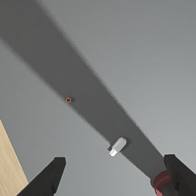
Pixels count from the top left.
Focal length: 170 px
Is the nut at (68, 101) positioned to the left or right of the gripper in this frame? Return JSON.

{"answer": "left"}

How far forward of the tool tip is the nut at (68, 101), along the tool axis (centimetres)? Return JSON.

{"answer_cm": 21.1}

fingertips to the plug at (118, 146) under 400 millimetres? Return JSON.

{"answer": true}

